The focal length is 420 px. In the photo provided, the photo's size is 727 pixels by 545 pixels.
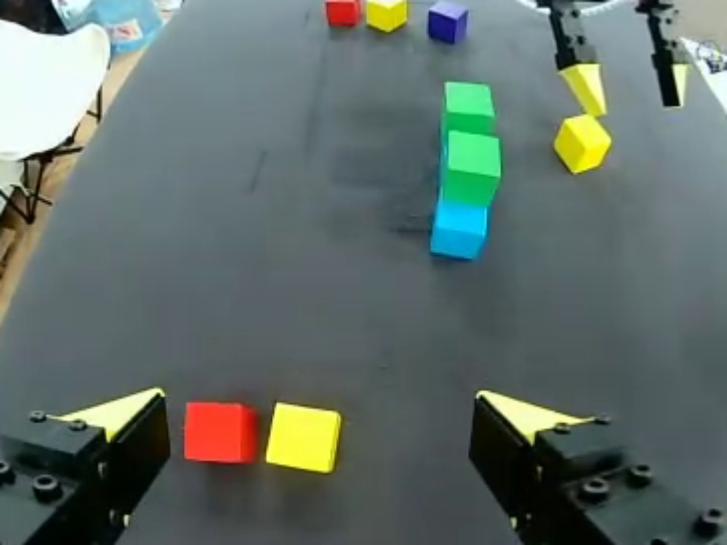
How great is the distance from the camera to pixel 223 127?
0.32 meters

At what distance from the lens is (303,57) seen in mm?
361

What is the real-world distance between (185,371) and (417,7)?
427 mm

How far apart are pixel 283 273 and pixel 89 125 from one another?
1471 mm

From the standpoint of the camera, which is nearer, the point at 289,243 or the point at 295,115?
the point at 289,243

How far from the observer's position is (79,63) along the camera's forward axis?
939 mm

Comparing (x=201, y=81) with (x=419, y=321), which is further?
(x=201, y=81)

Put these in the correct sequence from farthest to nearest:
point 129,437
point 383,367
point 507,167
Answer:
1. point 507,167
2. point 383,367
3. point 129,437

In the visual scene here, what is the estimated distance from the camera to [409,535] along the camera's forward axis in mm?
195

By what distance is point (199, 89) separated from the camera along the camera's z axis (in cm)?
34.7

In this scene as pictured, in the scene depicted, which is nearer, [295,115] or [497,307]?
[497,307]

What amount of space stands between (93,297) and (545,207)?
33.1 centimetres

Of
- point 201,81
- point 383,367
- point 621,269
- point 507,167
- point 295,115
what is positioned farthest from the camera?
point 201,81

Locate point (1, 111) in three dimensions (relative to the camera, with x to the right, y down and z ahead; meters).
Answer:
(-1.001, -0.438, 0.784)

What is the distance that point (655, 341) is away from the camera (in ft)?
0.77

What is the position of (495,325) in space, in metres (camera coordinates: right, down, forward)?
(0.080, 0.033, 0.246)

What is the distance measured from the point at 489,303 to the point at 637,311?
0.367ft

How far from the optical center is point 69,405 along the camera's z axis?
0.22 m

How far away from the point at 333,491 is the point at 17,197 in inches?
63.66

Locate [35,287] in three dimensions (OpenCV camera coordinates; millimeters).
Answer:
(-258, 17, 260)

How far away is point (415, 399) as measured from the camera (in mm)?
229

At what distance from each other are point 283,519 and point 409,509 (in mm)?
68

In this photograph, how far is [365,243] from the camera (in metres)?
0.27
